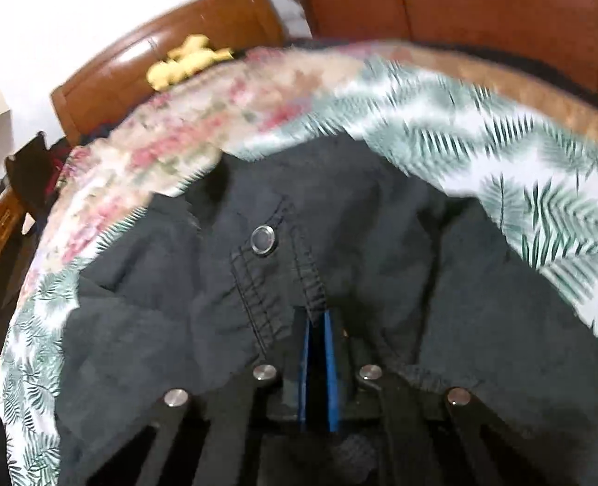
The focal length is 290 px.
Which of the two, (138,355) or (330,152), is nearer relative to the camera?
(138,355)

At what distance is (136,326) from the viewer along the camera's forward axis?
0.885 ft

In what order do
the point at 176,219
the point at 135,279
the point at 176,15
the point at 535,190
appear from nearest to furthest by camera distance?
the point at 535,190
the point at 135,279
the point at 176,219
the point at 176,15

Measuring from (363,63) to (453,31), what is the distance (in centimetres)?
36.8

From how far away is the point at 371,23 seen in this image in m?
0.877

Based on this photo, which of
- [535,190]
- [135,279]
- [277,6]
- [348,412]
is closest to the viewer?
[348,412]

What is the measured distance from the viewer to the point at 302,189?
0.310 meters

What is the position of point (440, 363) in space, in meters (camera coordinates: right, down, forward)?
(0.096, 0.083, 0.167)

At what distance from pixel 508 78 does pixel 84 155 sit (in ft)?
5.506

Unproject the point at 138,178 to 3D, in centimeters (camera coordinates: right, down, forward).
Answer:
(-42.0, -16.7, 65.1)

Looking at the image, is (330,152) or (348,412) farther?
(330,152)

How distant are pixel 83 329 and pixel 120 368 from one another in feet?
0.372

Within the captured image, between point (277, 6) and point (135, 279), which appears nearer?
point (135, 279)

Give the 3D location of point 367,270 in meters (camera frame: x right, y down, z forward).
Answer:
(0.053, 0.022, 0.217)

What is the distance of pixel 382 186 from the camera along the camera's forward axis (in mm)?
267

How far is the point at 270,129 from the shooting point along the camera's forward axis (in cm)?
55.1

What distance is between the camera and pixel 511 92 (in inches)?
12.75

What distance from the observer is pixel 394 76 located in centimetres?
47.2

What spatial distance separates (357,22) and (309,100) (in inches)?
30.22

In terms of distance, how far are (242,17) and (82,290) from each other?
1729mm

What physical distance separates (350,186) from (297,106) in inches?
15.68

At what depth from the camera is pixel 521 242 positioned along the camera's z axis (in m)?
0.208

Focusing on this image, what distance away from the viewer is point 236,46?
4.528 feet
